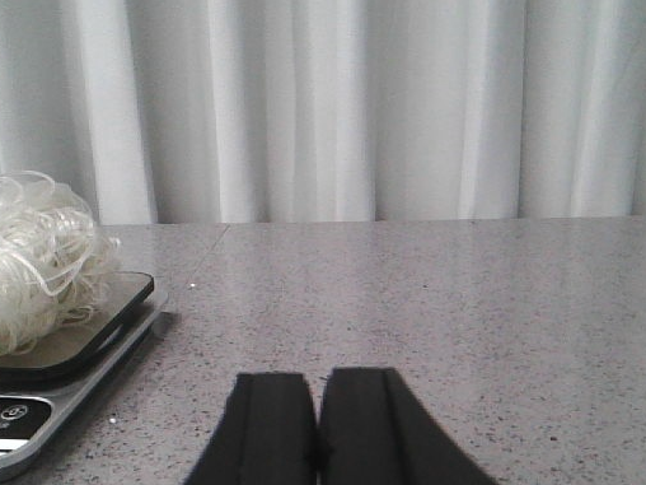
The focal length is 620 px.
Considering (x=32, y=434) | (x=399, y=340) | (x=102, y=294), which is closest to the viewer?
(x=32, y=434)

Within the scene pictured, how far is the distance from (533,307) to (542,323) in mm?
29

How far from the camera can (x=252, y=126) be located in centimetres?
71.6

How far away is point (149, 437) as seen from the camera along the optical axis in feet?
1.09

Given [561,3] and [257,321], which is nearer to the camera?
[257,321]

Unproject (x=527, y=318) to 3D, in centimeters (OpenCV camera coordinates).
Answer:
(15.1, 5.6, 46.9)

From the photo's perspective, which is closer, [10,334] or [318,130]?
[10,334]

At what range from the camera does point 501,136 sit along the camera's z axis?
69.9 cm

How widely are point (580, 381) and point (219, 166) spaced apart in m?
0.47

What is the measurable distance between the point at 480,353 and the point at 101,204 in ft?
1.67

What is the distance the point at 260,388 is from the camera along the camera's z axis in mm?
99

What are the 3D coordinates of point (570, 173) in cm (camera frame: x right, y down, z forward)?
(27.6, -7.7, 71.5)

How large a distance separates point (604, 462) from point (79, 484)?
254 millimetres

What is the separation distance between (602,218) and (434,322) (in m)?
0.34

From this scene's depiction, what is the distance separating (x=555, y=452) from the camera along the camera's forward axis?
1.050 feet

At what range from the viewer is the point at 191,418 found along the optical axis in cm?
34.8

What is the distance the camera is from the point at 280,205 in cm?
75.3

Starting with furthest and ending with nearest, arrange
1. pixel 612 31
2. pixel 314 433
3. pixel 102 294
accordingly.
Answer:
pixel 612 31
pixel 102 294
pixel 314 433

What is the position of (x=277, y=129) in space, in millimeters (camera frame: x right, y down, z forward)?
(-52, -131, 725)

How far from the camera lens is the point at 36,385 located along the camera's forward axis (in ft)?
1.12

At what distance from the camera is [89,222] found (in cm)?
37.5

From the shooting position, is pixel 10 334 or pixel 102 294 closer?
pixel 10 334

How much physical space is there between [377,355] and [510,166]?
0.38 m
